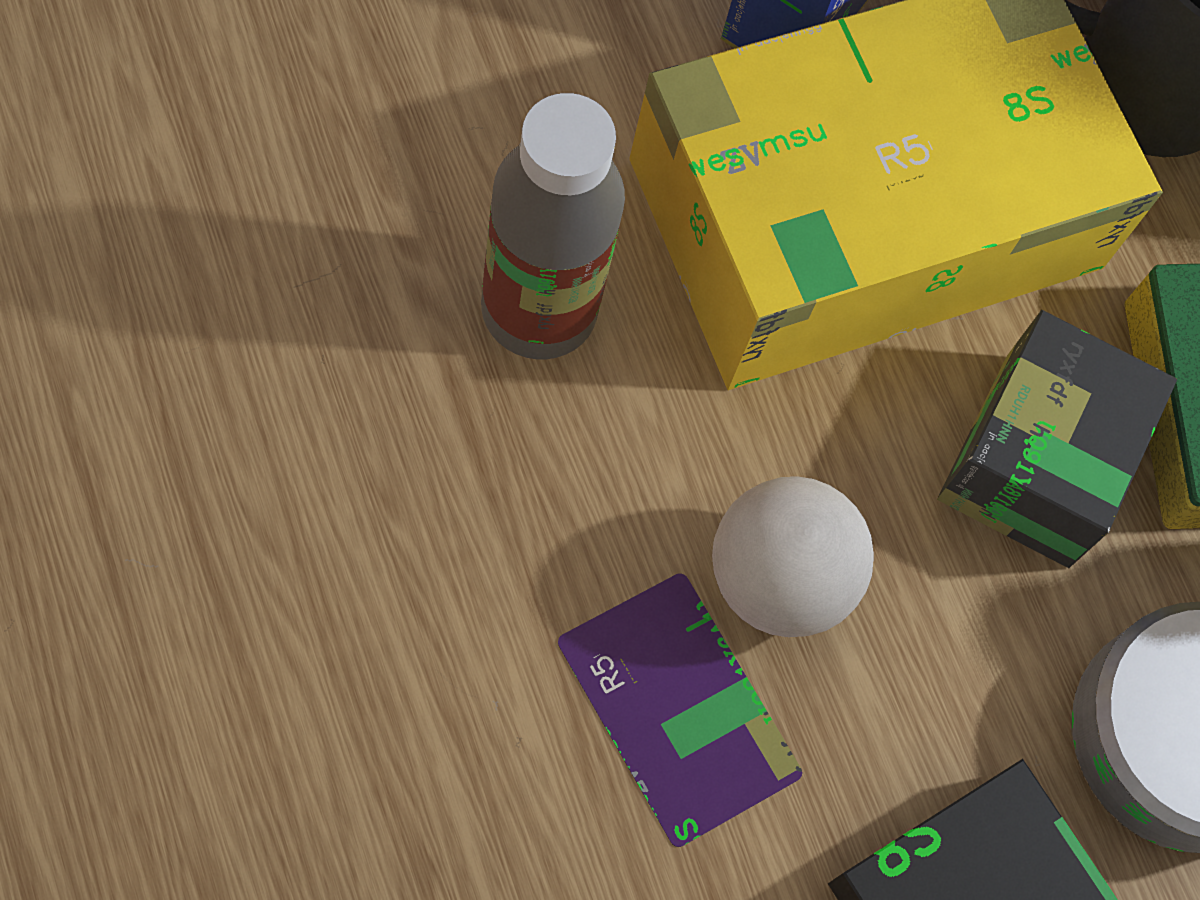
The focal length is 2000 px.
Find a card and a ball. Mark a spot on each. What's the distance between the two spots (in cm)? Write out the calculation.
Card: at (679, 709), depth ≈ 71.1 cm
Ball: at (793, 556), depth ≈ 67.7 cm
Gap across the image ≈ 6.8 cm
Depth gap = 71.1 - 67.7 = 3.4 cm
Total distance = √(gap across the image² + depth gap²) = √(6.8² + 3.4²) = 7.6 cm
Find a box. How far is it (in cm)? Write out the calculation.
Location: (1058, 440)
Opposite edges: (1011, 538), (1106, 343)
Size in the image = √((1106 - 1011)² + (538 - 343)²) = 217 px
Actual size ≈ 7.9 cm
Distance = focal length × actual size / size in the image = 2000 × 7.9 / 217 = 72.8 cm
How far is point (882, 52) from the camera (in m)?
0.74
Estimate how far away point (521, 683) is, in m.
0.71
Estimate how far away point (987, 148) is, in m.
0.73
